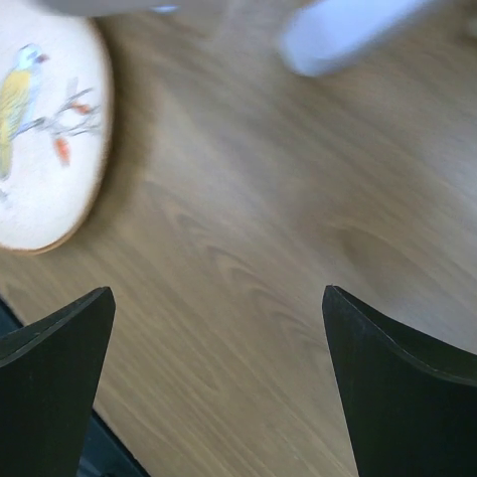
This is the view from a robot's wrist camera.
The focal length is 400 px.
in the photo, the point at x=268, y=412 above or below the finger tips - Below.
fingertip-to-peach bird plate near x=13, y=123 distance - 25 cm.
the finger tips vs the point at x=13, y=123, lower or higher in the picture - Lower.
